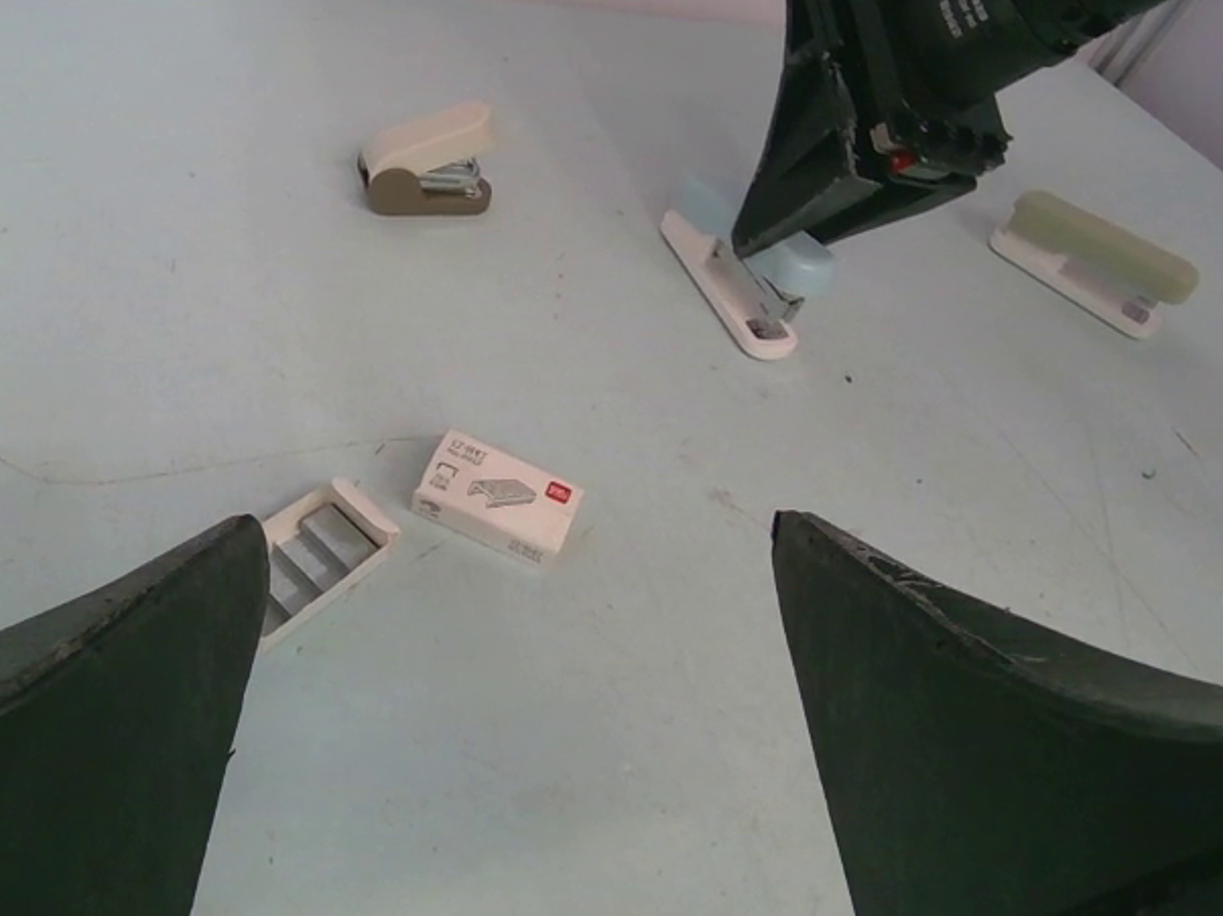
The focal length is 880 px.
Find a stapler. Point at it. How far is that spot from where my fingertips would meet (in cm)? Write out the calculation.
Where the fingertips would meet: at (519, 536), depth ≈ 14.9 cm
Stapler: at (419, 169), depth ≈ 41.2 cm
Forward = object depth - fingertip depth = 41.2 - 14.9 = 26.3 cm
Right of the fingertips ≈ -5.0 cm
Down from the fingertips ≈ -14.2 cm
Distance = √(forward² + right² + down²) = √(26.3² + (-5.0)² + (-14.2)²) = 30.3 cm
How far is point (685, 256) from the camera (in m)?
0.450
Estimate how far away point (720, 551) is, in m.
0.335
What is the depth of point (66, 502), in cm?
28.7
